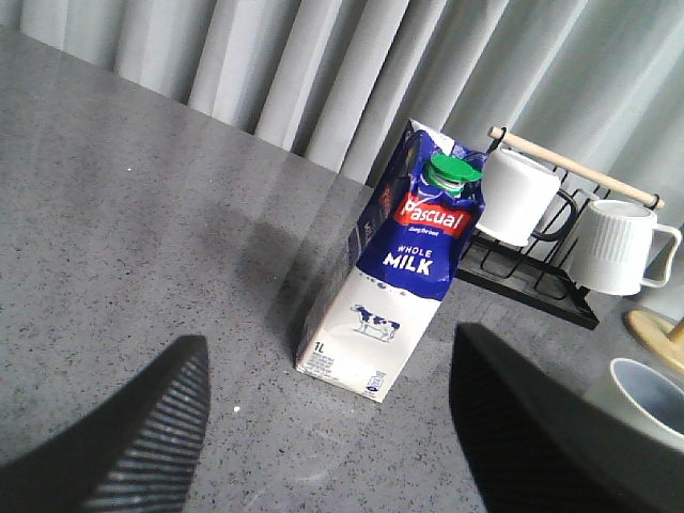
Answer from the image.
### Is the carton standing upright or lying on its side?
The carton is standing upright.

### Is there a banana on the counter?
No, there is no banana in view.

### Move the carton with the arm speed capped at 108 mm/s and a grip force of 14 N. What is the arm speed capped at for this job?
108 mm/s

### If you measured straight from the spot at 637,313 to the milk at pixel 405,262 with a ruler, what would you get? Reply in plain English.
Just about 57.9 centimetres.

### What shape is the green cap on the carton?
The green cap is round.

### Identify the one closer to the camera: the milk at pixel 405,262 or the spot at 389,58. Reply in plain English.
The milk at pixel 405,262 is nearer.

